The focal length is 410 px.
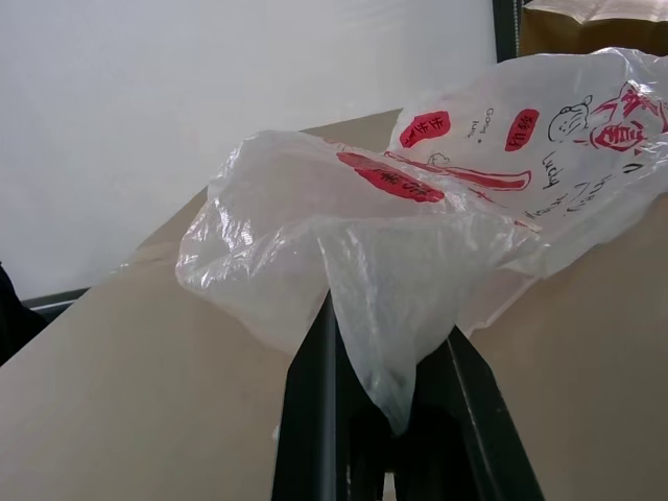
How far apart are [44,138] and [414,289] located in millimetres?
1014

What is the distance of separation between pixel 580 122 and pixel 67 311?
12.76 inches

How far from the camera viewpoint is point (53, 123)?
826 millimetres

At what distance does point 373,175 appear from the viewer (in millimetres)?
139

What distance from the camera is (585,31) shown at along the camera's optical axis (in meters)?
0.320

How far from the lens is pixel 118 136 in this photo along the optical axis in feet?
2.680

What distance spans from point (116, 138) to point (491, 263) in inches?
35.88

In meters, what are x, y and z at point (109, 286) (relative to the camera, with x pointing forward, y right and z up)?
(0.282, -0.156, -0.024)

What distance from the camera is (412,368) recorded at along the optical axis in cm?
6.1

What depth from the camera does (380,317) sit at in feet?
0.205

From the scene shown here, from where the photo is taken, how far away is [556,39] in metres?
0.342

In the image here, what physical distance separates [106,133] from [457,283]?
0.924m

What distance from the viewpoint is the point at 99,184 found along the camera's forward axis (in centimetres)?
84.8

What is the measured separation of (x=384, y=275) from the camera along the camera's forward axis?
0.212 feet

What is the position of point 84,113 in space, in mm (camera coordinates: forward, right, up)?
(816, -505, 280)

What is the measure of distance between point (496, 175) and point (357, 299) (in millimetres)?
175

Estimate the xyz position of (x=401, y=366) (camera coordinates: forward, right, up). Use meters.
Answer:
(0.060, 0.010, -0.017)
